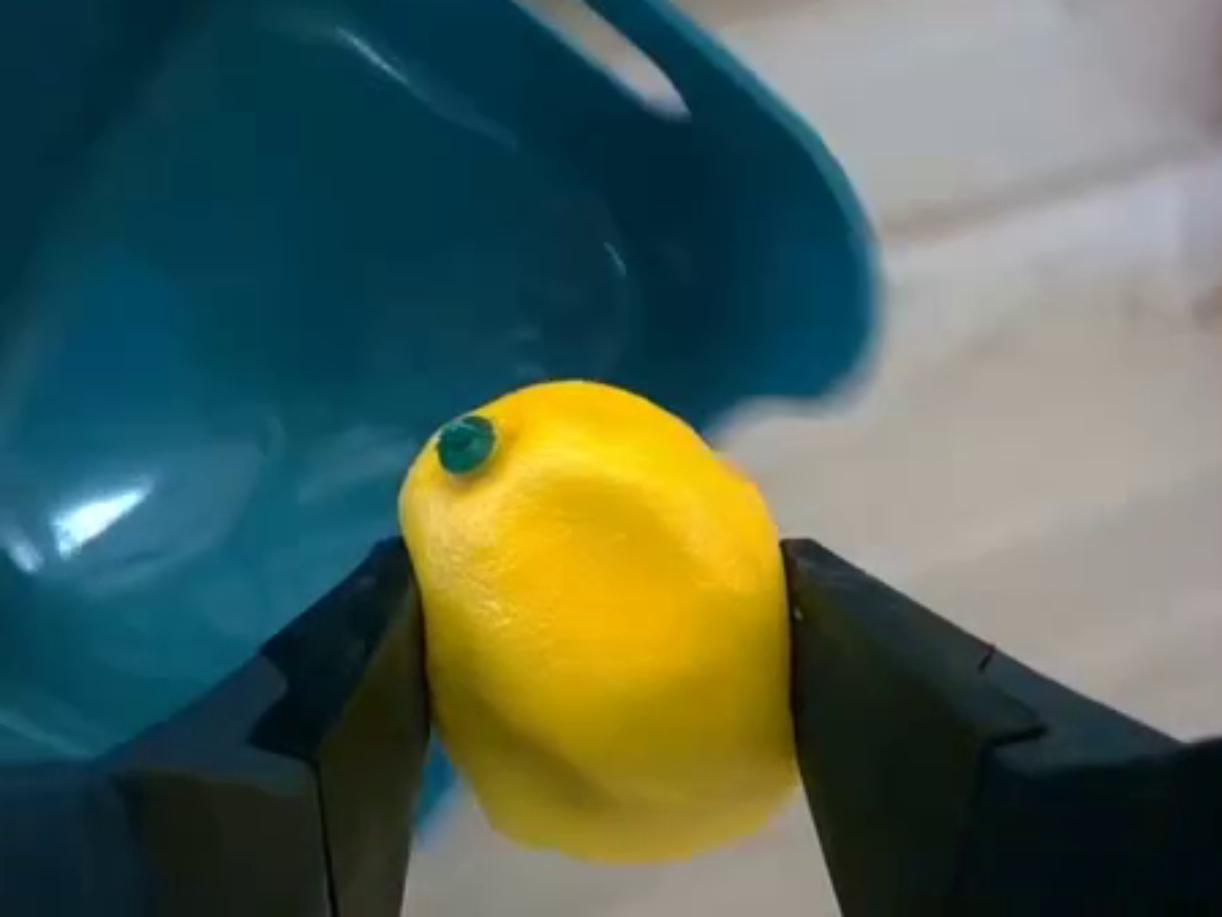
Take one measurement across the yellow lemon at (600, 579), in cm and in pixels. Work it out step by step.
Actual size ≈ 5.6 cm
Edges: (570, 382), (645, 861)
Apparent size = √((645 - 570)² + (861 - 382)²) = 485 px
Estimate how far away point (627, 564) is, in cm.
9.2
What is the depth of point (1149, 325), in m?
0.236
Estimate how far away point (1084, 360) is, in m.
0.235
